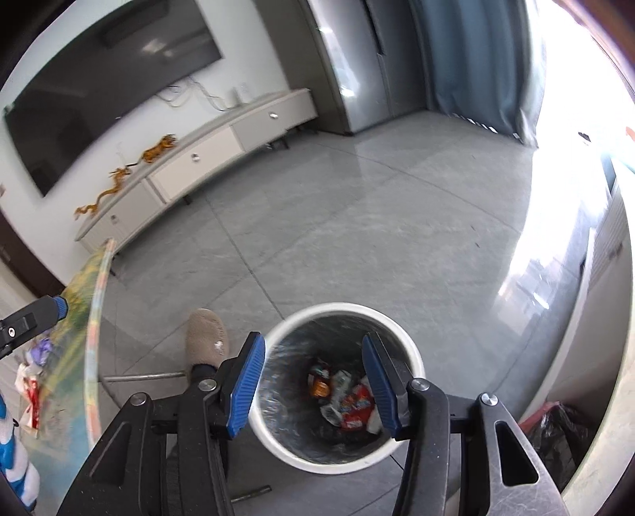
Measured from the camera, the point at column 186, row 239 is 1.18 metres away.
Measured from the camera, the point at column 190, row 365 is 0.55 metres away.
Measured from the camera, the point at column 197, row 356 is 0.56 metres away.
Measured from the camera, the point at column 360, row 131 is 1.42 metres away.
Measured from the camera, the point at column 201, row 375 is 0.52 metres away.
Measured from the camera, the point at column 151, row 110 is 1.05 metres away.
